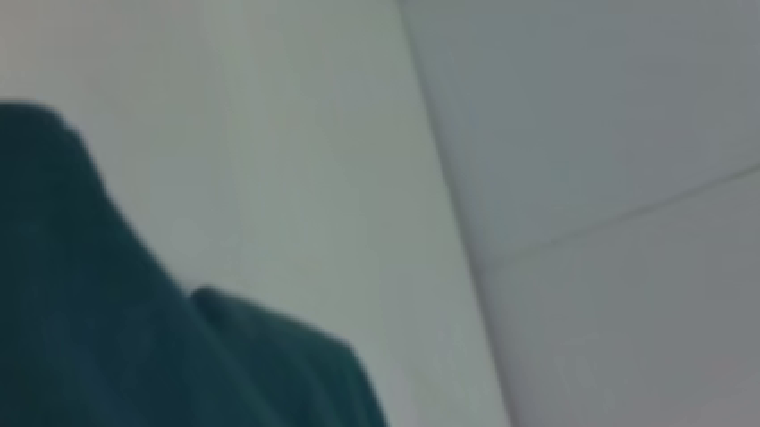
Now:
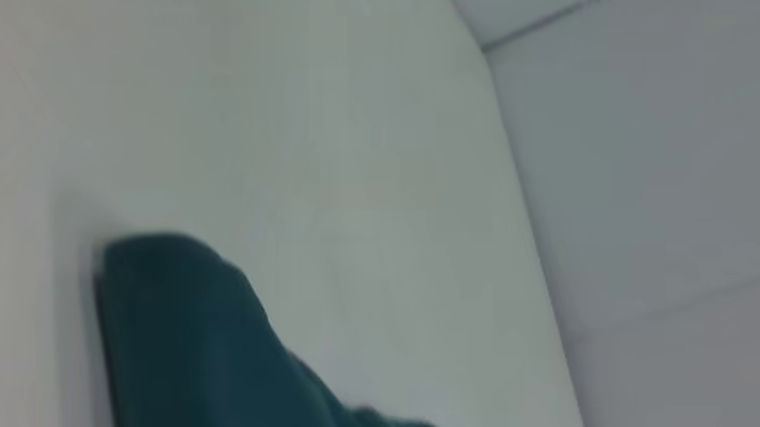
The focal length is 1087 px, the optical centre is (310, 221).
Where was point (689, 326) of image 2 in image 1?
[591, 249]
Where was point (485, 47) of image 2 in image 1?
out of view
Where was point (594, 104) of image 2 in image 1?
[500, 32]
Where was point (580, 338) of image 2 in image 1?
[487, 265]
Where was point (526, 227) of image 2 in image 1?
[434, 157]
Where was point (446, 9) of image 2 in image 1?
out of view
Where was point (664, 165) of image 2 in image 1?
[568, 91]
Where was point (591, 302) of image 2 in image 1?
[497, 229]
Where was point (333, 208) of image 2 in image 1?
[228, 136]
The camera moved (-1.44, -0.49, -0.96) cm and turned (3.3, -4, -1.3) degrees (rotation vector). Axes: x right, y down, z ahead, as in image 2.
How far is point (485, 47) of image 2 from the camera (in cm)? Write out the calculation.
Same point in image 1: out of view, so can't triangulate
Depth ≈ 122.1 cm
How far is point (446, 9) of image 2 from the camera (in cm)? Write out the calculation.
Same point in image 1: out of view, so can't triangulate
Depth ≈ 110.9 cm
